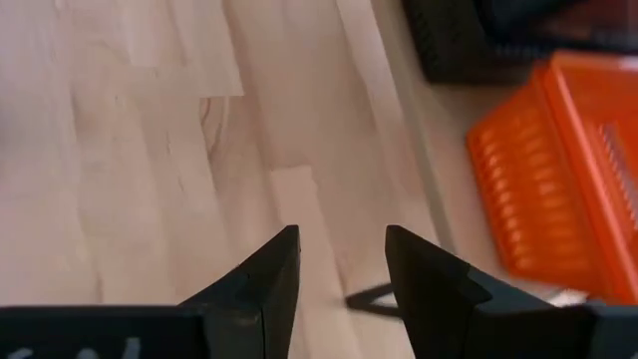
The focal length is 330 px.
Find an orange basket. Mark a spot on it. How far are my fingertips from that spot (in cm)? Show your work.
Where the fingertips would meet: pixel (347, 236), depth ≈ 10.9 cm
Orange basket: pixel (552, 145), depth ≈ 15.0 cm
Forward = object depth − fingertip depth = 15.0 − 10.9 = 4.1 cm
Right of the fingertips ≈ 9.9 cm
Down from the fingertips ≈ -3.5 cm
Distance = √(forward² + right² + down²) = √(4.1² + 9.9² + (-3.5)²) = 11.3 cm
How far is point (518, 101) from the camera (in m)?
0.162
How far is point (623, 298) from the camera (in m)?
0.139
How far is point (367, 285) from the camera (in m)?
0.312
